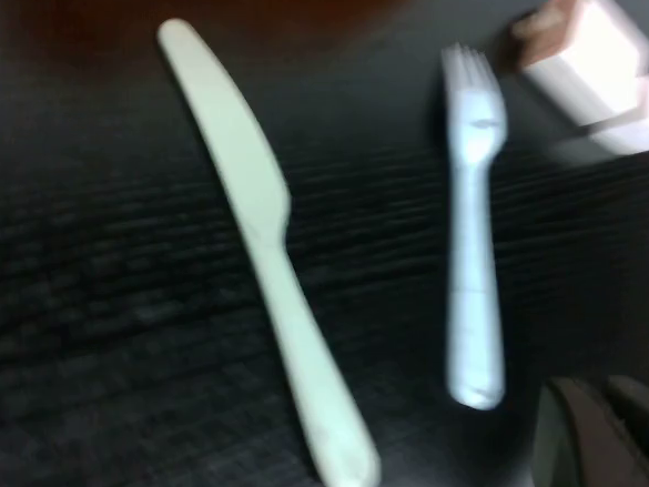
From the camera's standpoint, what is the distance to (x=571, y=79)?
0.33m

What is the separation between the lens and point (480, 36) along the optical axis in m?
0.33

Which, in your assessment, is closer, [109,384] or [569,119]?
[109,384]

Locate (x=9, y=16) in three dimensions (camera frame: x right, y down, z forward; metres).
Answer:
(-0.098, -0.071, 0.214)

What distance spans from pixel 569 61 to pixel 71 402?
26.8cm

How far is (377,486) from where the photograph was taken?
260 mm

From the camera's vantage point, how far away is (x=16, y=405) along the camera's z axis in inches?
7.81

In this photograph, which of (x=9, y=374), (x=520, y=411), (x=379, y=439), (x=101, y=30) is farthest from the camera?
(x=520, y=411)

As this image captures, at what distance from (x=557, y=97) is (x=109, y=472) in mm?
277

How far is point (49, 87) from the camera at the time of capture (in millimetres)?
217

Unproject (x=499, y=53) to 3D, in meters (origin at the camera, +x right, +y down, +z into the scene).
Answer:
(0.088, -0.095, 0.339)

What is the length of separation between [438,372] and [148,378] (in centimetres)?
12.6

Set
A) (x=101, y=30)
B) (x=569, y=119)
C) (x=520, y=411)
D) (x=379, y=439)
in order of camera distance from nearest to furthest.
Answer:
(x=101, y=30) < (x=379, y=439) < (x=520, y=411) < (x=569, y=119)

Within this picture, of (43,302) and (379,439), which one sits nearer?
(43,302)

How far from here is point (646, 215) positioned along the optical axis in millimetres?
384

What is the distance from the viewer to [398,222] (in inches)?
11.29

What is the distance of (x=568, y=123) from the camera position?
0.36 m

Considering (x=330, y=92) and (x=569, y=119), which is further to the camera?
(x=569, y=119)

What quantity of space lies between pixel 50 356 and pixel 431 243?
0.531 ft

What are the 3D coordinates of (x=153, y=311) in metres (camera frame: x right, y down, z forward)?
(-0.057, 0.023, 0.224)

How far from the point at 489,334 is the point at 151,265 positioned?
15.7 centimetres

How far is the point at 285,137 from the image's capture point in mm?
263

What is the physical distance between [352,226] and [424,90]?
0.08m
